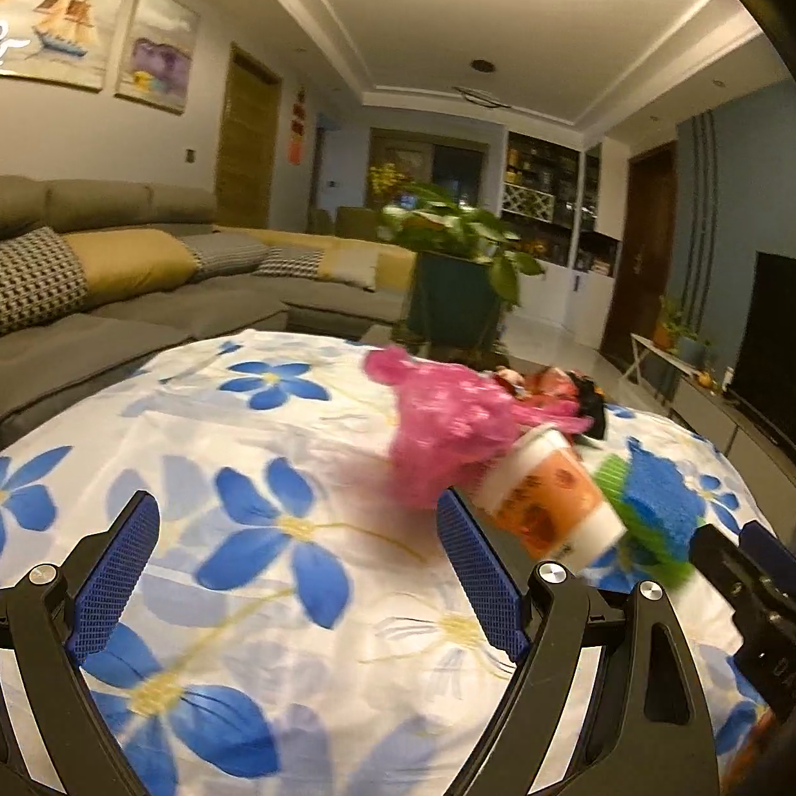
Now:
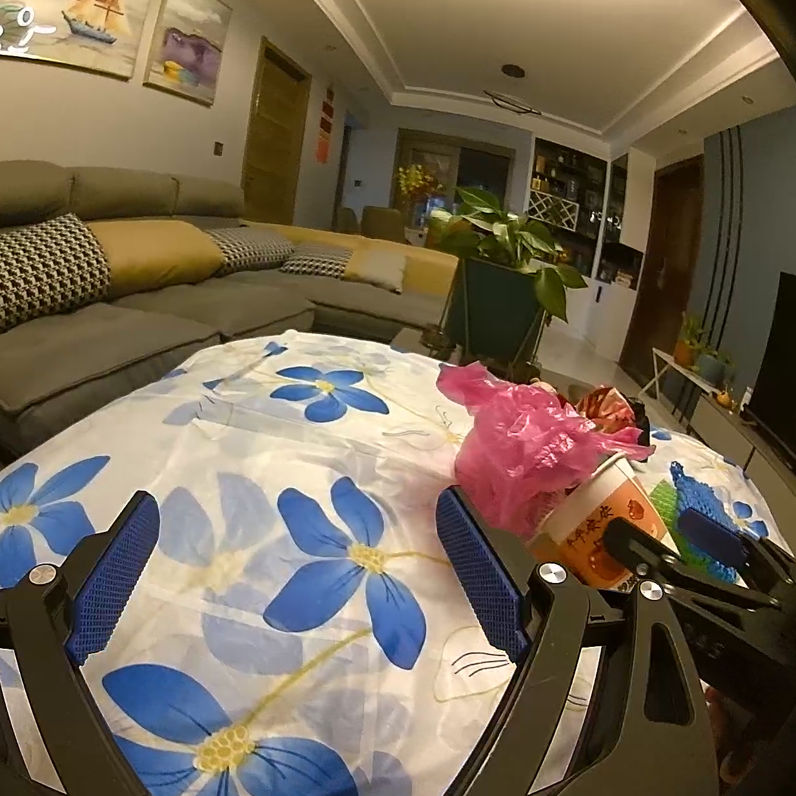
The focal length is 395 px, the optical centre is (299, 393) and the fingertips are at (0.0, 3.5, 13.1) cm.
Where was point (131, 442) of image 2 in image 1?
[90, 434]
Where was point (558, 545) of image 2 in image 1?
[493, 518]
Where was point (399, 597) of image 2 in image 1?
[325, 563]
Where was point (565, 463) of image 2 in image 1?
[482, 433]
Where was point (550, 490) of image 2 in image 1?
[472, 461]
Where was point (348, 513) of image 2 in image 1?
[280, 488]
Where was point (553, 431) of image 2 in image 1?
[466, 403]
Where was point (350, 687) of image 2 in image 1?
[270, 641]
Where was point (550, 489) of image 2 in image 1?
[473, 460]
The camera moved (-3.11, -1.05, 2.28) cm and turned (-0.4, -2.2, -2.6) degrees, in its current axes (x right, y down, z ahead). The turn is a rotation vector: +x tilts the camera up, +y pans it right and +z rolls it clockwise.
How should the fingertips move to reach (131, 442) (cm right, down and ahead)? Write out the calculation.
In image 1: (90, 434)
Lens distortion: too large to triangulate
Depth ≈ 22.9 cm
Right of the camera ≈ -10.5 cm
Down from the camera ≈ 3.1 cm
Offset = (right, down, depth) - fingertips = (-10.5, 3.1, 22.9) - (0.0, 3.5, 13.1) = (-10.5, -0.4, 9.8) cm
Between the fingers? no
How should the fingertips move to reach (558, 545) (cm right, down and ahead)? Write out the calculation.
In image 1: (493, 518)
Lens distortion: too large to triangulate
Depth ≈ 17.3 cm
Right of the camera ≈ 14.5 cm
Down from the camera ≈ 8.5 cm
Offset = (right, down, depth) - fingertips = (14.5, 8.5, 17.3) - (0.0, 3.5, 13.1) = (14.5, 5.0, 4.2) cm
Between the fingers? no
